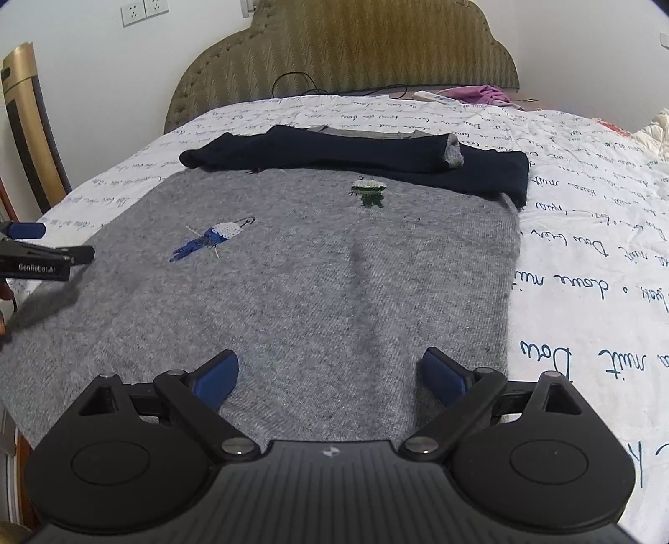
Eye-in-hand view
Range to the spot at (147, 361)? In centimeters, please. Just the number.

15.3

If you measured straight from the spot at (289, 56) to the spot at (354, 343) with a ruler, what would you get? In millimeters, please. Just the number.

1201

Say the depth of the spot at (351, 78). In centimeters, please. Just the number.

112.3

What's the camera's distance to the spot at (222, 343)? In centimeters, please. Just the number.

16.4

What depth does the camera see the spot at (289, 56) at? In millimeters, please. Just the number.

961

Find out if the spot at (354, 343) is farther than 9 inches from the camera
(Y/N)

N

